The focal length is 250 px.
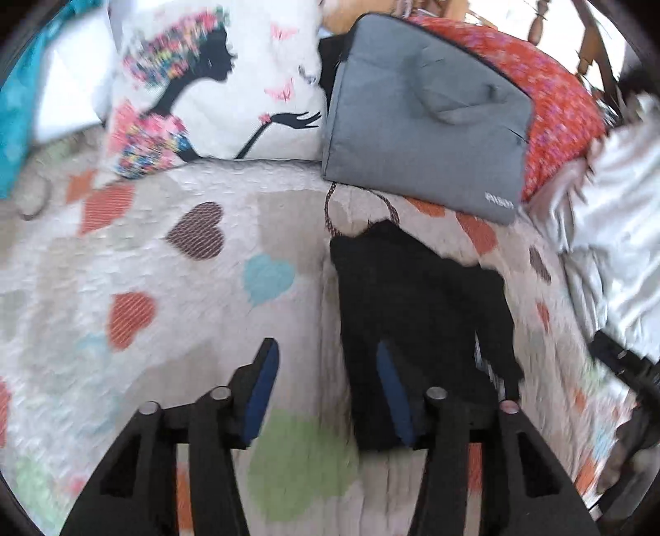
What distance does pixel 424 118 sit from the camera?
0.300 meters

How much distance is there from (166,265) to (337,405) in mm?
215

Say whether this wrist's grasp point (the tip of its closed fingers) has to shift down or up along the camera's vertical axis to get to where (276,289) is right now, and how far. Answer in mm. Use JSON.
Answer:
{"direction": "up", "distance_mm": 23}

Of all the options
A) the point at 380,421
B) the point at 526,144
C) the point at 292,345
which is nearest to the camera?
the point at 380,421

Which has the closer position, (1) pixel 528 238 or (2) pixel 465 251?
(2) pixel 465 251

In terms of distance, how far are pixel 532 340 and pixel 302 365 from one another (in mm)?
315

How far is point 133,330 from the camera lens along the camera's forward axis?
0.181 m

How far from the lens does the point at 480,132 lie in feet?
1.035

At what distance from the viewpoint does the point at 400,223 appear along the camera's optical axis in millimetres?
323

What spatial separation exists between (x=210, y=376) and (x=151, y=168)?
11.43 inches

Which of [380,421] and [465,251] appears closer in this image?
[380,421]

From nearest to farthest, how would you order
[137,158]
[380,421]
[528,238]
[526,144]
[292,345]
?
[380,421] < [292,345] < [137,158] < [526,144] < [528,238]

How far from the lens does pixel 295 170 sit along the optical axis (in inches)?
13.51

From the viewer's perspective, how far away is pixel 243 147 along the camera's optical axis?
0.294 m

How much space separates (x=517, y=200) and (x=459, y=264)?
29.8 centimetres

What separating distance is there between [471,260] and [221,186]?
35.5cm

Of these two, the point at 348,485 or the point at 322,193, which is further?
the point at 322,193

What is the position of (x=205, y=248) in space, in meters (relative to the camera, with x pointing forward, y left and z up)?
(0.248, 0.132, 0.031)

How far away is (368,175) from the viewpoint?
338 millimetres

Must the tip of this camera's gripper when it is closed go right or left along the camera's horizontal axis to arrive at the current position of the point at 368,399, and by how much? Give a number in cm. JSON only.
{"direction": "right", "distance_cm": 2.6}

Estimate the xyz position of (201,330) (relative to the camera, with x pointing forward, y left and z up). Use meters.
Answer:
(0.202, 0.113, -0.047)

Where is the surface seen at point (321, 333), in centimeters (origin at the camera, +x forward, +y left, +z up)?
(22.2, 0.7, -5.0)

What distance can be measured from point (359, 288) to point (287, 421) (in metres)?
0.122

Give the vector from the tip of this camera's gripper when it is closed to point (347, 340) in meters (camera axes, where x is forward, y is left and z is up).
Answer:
(0.052, -0.014, -0.012)

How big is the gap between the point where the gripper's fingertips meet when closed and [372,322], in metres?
0.061

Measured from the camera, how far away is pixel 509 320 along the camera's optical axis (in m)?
0.211

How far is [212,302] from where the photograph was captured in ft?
0.718
